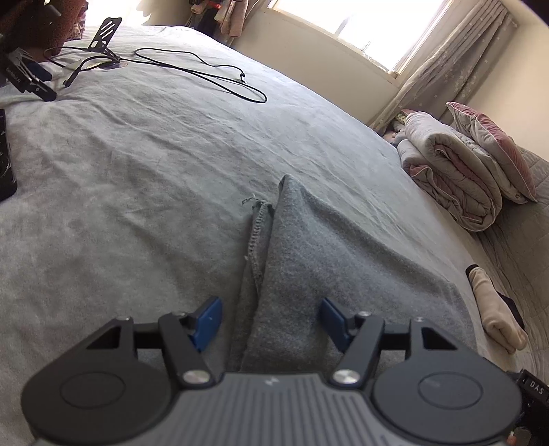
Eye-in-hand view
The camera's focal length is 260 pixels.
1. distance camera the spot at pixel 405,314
around 0.212 m
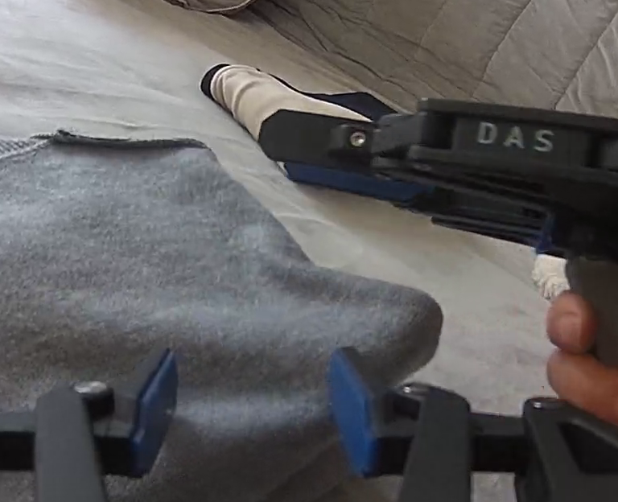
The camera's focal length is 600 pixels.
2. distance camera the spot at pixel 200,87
around 0.625 m
